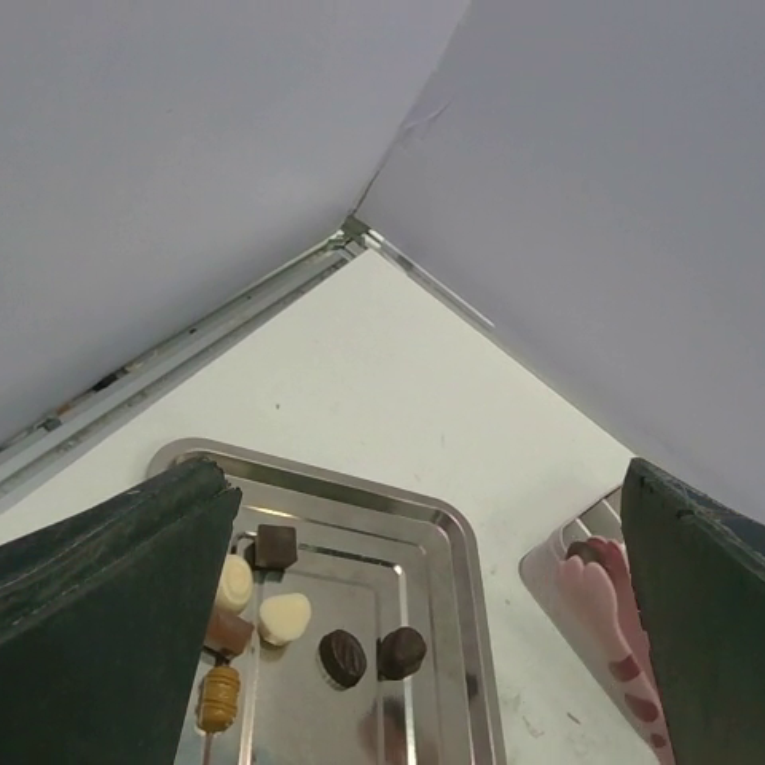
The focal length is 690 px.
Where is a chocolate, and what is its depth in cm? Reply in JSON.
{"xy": [341, 657], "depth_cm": 44.1}
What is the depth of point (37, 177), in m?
0.328
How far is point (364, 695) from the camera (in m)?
0.446
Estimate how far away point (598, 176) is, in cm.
70.3
